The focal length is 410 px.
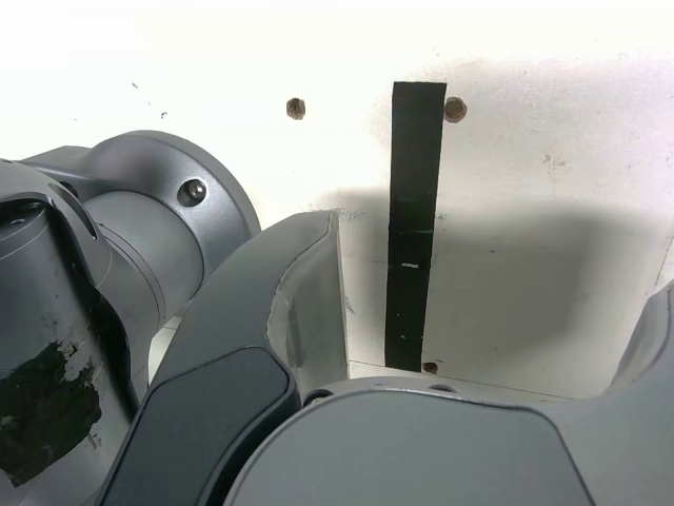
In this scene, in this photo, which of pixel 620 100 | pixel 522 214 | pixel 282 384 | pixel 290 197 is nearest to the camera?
pixel 282 384

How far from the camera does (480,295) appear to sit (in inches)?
7.60

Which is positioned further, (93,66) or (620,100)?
(93,66)

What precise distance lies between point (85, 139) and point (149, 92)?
1.95 inches

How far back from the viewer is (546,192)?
0.162 metres

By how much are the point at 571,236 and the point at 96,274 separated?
0.181 metres

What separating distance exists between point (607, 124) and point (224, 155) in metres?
0.155

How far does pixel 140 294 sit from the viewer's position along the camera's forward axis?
0.157 metres

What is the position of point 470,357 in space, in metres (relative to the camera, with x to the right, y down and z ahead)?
(0.071, 0.054, 0.213)

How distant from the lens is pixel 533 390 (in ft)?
0.699

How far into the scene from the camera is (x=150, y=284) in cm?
16.3

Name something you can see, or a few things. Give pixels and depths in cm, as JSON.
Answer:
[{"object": "strip", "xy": [412, 221], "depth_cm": 18.3}]

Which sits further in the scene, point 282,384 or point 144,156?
point 144,156

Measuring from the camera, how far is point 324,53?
6.21 inches

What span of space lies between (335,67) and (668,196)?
5.29 inches

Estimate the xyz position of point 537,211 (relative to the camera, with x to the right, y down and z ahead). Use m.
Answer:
(0.083, -0.017, 0.167)

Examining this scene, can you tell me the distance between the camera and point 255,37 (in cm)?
16.1

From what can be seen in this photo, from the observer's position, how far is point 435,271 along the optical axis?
19.3 centimetres
